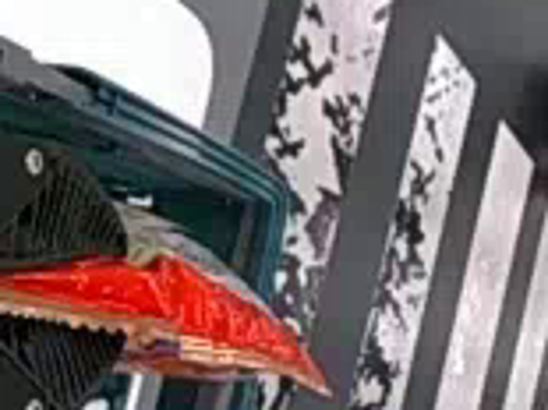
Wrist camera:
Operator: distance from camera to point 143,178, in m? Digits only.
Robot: 0.335
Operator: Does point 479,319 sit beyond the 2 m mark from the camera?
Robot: Yes.
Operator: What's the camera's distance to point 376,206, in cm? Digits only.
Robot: 233.7
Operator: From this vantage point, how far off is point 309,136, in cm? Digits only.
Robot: 198.4
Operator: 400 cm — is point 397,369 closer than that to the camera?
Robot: Yes.
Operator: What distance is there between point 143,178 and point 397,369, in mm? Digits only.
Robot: 2371
